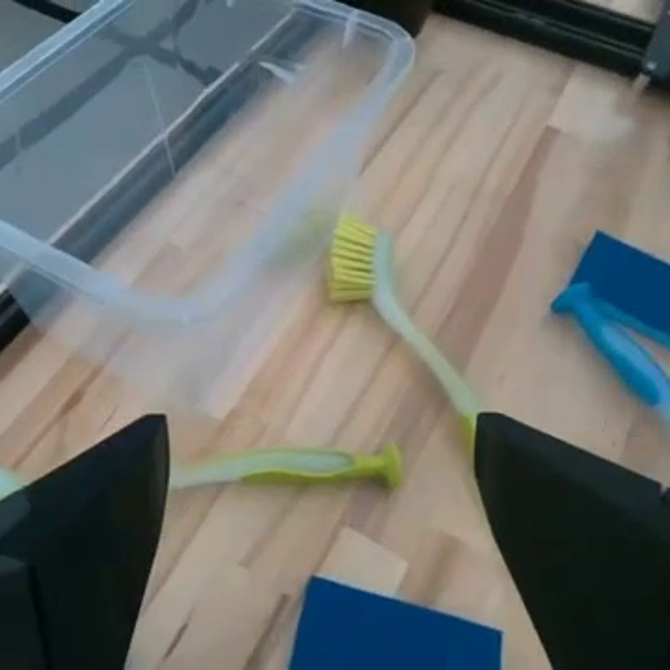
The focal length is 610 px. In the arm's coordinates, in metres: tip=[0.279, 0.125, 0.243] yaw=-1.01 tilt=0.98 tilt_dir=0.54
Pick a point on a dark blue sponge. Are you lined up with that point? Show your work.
Dark blue sponge: at (365, 631)
Spot straight below the gripper: (281, 662)
Offset right in the picture ≈ 0.044 m
Offset up in the picture ≈ 0.012 m
Picture right, in the arm's axes = (cos(yaw), sin(yaw)) = (cos(-1.01), sin(-1.01)) = (0.532, -0.847)
Picture up, in the arm's axes = (-sin(yaw), cos(yaw)) = (0.847, 0.532)
Move = offset right · picture right + offset up · picture up = 0.044 · (0.532, -0.847) + 0.012 · (0.847, 0.532) = (0.034, -0.031) m
Goal = tip + move = (0.279, 0.125) + (0.034, -0.031) = (0.313, 0.094) m
Length of the move = √(0.034² + (-0.031)²) = 0.046 m
Lined up (within 0.02 m)? 0.046 ≥ 0.02, so no
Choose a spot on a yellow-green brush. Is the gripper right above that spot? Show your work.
Yellow-green brush: at (361, 280)
Spot straight below the gripper: (281, 662)
Offset right in the picture ≈ 0.057 m
Offset up in the picture ≈ 0.228 m
Picture right, in the arm's axes = (cos(yaw), sin(yaw)) = (cos(-1.01), sin(-1.01)) = (0.532, -0.847)
Picture up, in the arm's axes = (-sin(yaw), cos(yaw)) = (0.847, 0.532)
Move = offset right · picture right + offset up · picture up = 0.057 · (0.532, -0.847) + 0.228 · (0.847, 0.532) = (0.223, 0.073) m
Goal = tip + move = (0.279, 0.125) + (0.223, 0.073) = (0.502, 0.198) m
Length of the move = √(0.223² + 0.073²) = 0.235 m
Lined up (within 0.02 m)? 0.235 ≥ 0.02, so no
